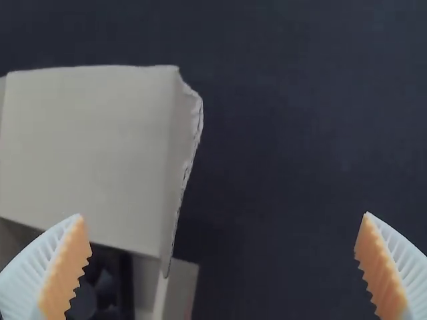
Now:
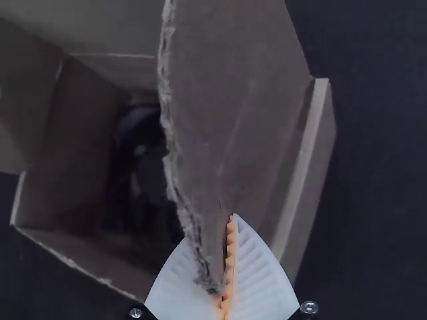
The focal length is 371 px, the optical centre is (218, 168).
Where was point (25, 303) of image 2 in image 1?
out of view
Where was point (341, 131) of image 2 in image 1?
[205, 270]
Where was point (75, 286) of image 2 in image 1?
out of view
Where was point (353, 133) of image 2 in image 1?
[214, 270]
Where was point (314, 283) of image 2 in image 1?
out of view
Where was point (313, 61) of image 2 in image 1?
[183, 209]
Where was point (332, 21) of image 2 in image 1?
[201, 169]
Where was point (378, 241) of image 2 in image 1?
out of view
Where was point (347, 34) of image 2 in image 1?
[213, 181]
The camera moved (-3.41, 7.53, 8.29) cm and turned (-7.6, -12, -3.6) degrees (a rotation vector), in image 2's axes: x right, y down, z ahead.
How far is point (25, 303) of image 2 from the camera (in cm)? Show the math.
Same point in image 1: out of view, so can't triangulate
Depth ≈ 31.2 cm
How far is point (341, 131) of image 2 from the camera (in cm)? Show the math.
Same point in image 1: (205, 270)
Lens distortion: too large to triangulate
Depth ≈ 24.3 cm
